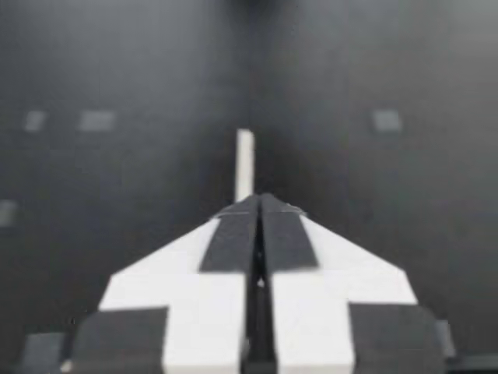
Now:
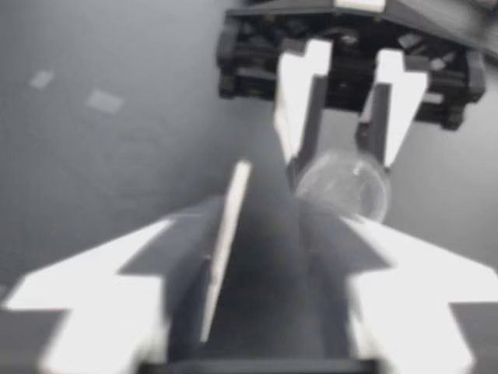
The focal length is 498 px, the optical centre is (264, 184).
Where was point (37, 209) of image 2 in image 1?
[69, 249]
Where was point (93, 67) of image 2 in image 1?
[76, 86]
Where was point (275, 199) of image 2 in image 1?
[285, 157]
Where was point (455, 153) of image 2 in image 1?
[468, 33]
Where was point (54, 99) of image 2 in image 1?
[51, 135]
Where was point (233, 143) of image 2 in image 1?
[230, 114]
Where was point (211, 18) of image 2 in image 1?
out of view
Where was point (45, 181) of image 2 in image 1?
[68, 219]
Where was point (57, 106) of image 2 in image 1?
[56, 141]
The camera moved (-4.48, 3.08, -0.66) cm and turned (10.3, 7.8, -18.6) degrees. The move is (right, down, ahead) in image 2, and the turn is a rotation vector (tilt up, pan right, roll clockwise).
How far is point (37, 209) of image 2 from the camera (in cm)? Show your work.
Same point in image 1: (69, 249)
Lens distortion: small
Without the rotation = (69, 249) rotated by (-10.3, -7.8, 18.6) degrees = (-48, 264)
Disparity in x = -48 − 37 = -85 px
Pixels from centre = -48 − 264 = -312 px
Depth = (focal length × move right − pixels from centre × move ahead) ÷ disparity = (498 × (-4.48) − (-312) × (-0.66)) ÷ (-85) = (-2231.04 − 205.92) ÷ (-85) = -2436.96 ÷ (-85) = 28.7 cm
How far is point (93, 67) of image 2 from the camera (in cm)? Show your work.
Same point in image 1: (76, 86)
Lens distortion: small
Without the rotation = (76, 86) rotated by (-10.3, -7.8, 18.6) degrees = (31, 105)
Disparity in x = 31 − 93 = -62 px
Pixels from centre = 31 − 264 = -233 px
Depth = (focal length × move right − pixels from centre × move ahead) ÷ disparity = (498 × (-4.48) − (-233) × (-0.66)) ÷ (-62) = (-2231.04 − 153.78) ÷ (-62) = -2384.82 ÷ (-62) = 38.5 cm
